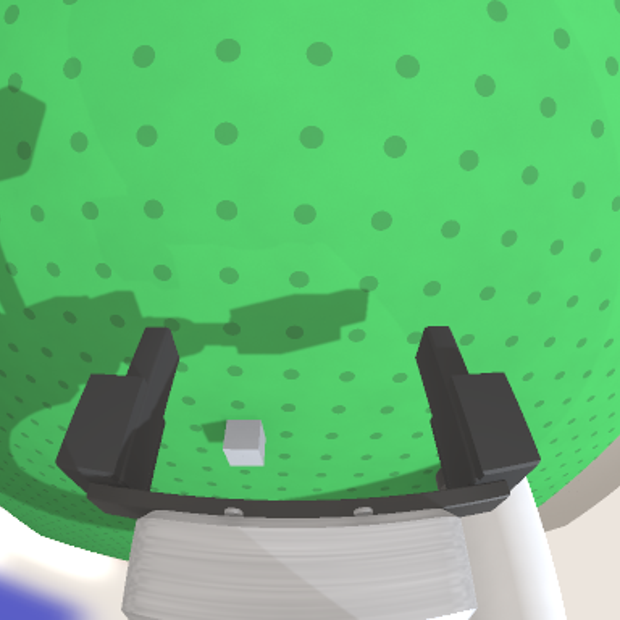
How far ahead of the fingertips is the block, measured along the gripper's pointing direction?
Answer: approx. 1.3cm
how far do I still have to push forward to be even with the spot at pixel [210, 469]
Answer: approx. 2.9cm
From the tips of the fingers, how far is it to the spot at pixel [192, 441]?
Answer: approx. 16.4cm
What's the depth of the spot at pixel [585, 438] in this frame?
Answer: approx. 28.9cm
